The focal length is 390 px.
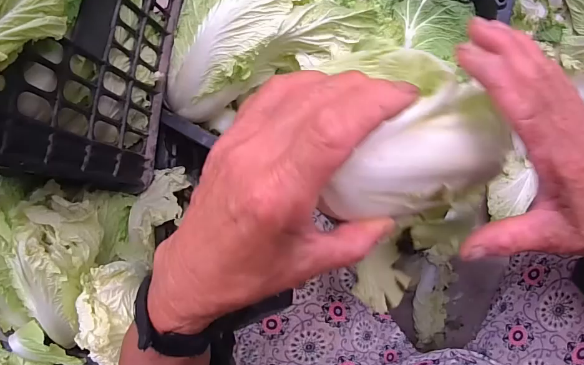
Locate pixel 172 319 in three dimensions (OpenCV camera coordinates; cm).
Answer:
(-6.3, 7.2, 18.5)

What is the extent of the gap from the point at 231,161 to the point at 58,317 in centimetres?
42.7

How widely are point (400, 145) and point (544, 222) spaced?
9.4cm

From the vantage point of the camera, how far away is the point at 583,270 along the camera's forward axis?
8.18 inches

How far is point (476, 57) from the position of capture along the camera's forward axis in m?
0.157

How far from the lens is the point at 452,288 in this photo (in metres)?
0.600

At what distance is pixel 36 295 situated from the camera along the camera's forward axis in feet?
1.288

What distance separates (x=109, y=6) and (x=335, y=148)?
37.5cm

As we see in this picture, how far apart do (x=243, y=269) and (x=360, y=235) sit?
5.8 cm

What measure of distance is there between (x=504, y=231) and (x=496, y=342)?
0.233 metres

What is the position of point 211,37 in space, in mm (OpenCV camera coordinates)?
(-102, -175, 441)

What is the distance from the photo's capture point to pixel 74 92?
0.373 m

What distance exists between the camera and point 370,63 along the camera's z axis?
0.260 meters

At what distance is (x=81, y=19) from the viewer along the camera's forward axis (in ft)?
1.082

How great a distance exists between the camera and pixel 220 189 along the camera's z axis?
16.0 centimetres

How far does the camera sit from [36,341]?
1.316 feet

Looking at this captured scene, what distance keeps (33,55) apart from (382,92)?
33.2 cm

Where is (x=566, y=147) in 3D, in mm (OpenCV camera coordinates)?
(133, -14, 151)
